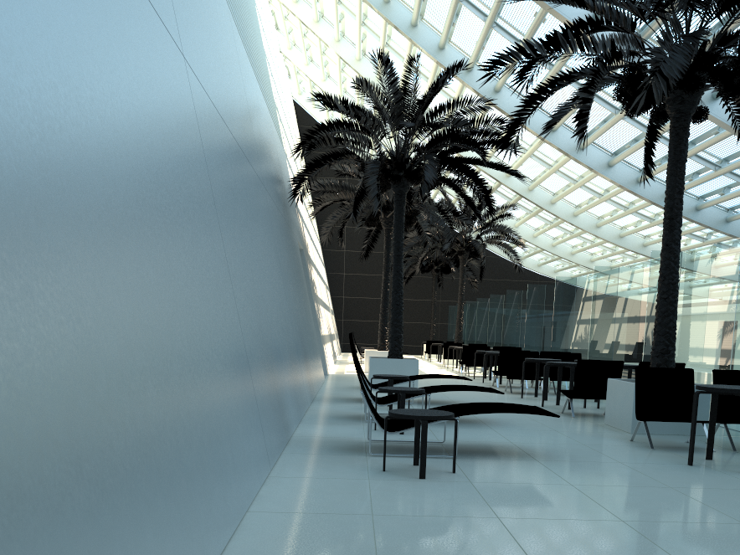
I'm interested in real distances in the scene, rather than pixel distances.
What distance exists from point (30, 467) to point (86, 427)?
0.43 meters

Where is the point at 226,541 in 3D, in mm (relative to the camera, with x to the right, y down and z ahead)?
(-776, 1399, 3747)

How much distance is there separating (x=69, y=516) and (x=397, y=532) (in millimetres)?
2474

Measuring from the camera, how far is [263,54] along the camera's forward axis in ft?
61.1

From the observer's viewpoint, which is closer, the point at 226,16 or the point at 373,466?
the point at 373,466

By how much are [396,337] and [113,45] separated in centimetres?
1176

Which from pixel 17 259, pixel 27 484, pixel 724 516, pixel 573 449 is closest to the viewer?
pixel 27 484

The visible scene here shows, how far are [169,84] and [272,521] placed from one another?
2.93 metres

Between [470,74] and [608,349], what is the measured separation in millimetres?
10060

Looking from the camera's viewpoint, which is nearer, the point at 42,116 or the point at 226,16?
the point at 42,116

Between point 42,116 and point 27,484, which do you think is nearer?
point 27,484

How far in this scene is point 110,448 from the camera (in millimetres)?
2436

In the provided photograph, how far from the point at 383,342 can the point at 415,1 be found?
29.0ft

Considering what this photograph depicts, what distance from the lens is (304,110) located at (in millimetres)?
40644

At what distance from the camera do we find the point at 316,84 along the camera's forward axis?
34018 millimetres

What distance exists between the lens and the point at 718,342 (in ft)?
34.5

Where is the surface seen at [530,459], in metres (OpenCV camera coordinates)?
(1.55, 1.73, 6.85)

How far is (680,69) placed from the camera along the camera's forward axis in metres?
8.22

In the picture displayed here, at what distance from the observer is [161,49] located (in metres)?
5.14

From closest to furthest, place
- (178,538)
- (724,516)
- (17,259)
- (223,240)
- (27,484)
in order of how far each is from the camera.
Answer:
(27,484) → (17,259) → (178,538) → (724,516) → (223,240)

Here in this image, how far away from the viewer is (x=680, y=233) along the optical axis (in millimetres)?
9762

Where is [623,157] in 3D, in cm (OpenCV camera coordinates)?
(685, -316, 2062)

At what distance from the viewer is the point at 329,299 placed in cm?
3584
